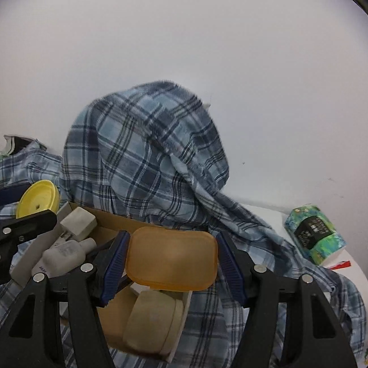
The green tissue pack at (313, 234) — depth?
1) 16.5 inches
2) 9.8 inches
2) 9.8 inches
Estimate how far from the lens the amber rounded rectangular lid at (171, 259) is.
1) 17.0 inches
2) 6.4 inches
3) 3.9 inches
4) 10.5 inches
3) 3.9 inches
which is nearer, the white adapter at (78, 222) or the cream round container at (152, 325)
1) the cream round container
2) the white adapter
1) the cream round container
How far into the scene is the spot at (89, 127), counting from the camera?
1) 7.7 inches
2) 14.7 inches
3) 4.1 inches
4) 27.9 inches
1) 7.7 inches
Order the white bottle at (67, 251) and the spot at (153, 237) by distance to the camera: which is closest?
1) the spot at (153, 237)
2) the white bottle at (67, 251)
1) the spot at (153, 237)
Tell me how far into the scene the spot at (194, 169) sits, measured from the camera.
1) 5.5 inches
2) 2.3 inches
3) 3.6 inches
4) 8.5 inches
4) 8.5 inches
How far back from the lens is the spot at (245, 275)?
1) 6.1 inches
2) 2.9 inches
2) 2.9 inches
If you stretched a string from the white adapter at (78, 222) straight to the white bottle at (67, 251), how long would it be?
1) 2.6 inches
2) 5.0 inches
3) 19.0 inches
4) 9.8 inches
1) 2.6 inches
